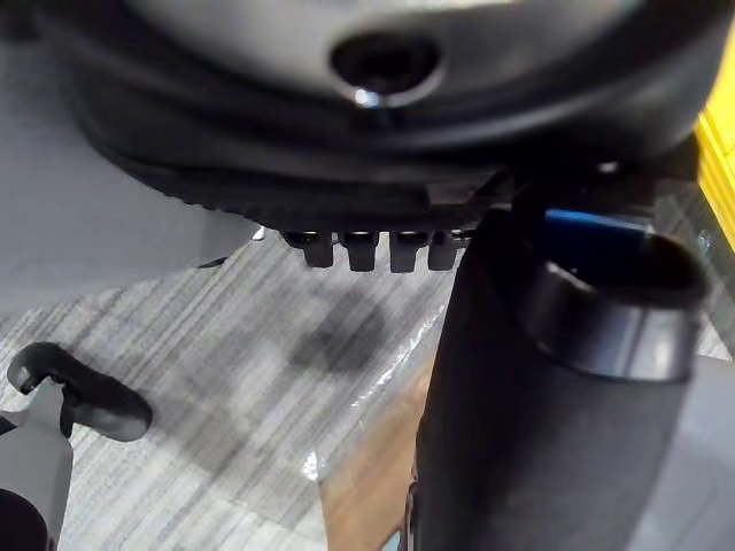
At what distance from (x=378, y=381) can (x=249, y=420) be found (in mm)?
244

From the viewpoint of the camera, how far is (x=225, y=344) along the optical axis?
57.5 centimetres

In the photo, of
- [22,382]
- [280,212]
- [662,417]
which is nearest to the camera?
[662,417]

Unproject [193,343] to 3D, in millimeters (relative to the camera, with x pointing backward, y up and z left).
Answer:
(-561, -83, 309)

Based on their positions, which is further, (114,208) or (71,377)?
(71,377)

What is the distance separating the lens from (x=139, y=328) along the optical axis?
0.537 meters

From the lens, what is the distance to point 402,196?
6.6cm

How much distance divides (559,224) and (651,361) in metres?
0.021

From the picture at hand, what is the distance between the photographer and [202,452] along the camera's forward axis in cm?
60.2

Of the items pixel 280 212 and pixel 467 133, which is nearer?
pixel 467 133

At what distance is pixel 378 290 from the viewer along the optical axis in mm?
628

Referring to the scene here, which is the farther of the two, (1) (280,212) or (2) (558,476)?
(1) (280,212)

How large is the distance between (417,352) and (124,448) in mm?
527

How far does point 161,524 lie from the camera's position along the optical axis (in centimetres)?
60.9

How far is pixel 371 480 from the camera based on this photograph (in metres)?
0.567

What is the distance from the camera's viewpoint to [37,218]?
7.9 centimetres

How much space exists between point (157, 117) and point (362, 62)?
0.032 m

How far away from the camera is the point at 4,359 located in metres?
0.497

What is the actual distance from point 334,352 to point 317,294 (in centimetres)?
11.6

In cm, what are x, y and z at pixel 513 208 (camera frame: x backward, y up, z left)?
(-5.5, 1.4, -2.1)

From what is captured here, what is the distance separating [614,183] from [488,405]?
0.039 metres

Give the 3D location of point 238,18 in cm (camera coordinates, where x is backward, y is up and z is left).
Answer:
(-4.0, 3.2, 1.7)

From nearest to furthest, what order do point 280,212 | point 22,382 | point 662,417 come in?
point 662,417 → point 280,212 → point 22,382
